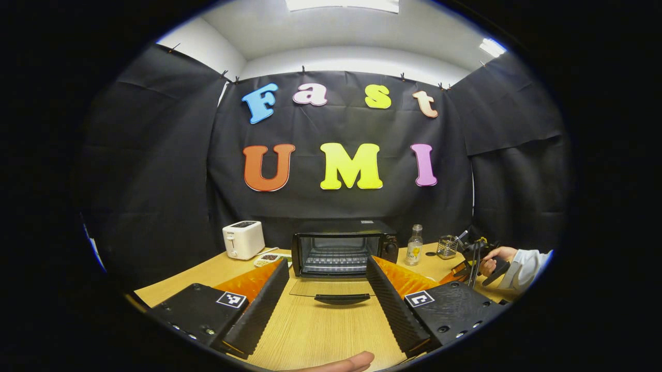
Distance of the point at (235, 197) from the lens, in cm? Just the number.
82
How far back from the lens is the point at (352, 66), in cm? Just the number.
97
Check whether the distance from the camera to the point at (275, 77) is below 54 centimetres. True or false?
false
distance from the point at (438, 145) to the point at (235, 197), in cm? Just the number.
125
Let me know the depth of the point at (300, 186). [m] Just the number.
0.84
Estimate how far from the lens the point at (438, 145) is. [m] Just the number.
0.83
